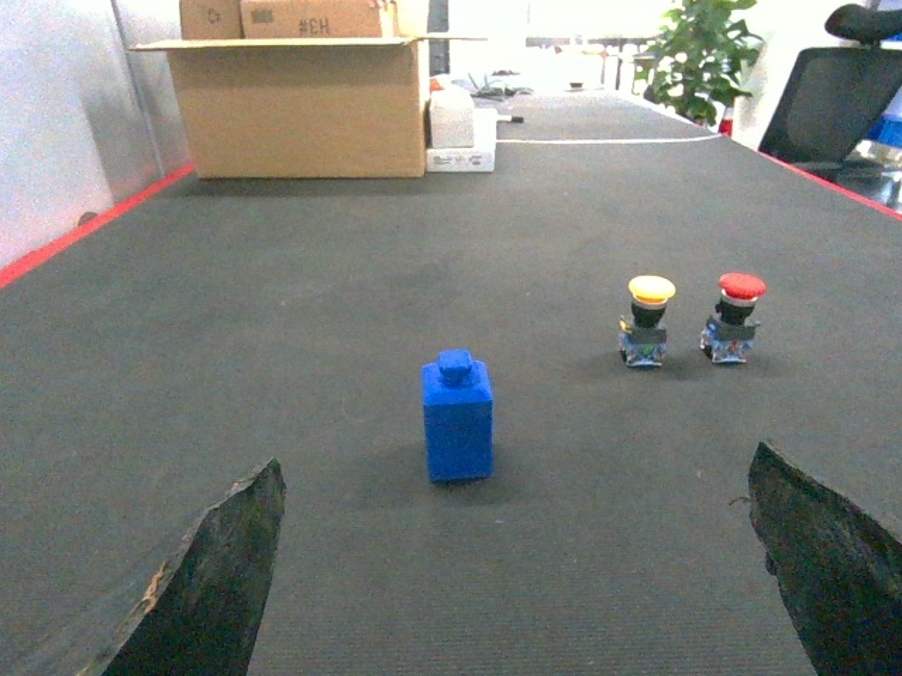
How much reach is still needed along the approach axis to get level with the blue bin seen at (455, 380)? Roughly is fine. roughly 239 mm
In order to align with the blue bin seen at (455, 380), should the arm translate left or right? left
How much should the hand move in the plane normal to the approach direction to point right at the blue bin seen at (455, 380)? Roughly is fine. left by 13 mm, down by 137 mm
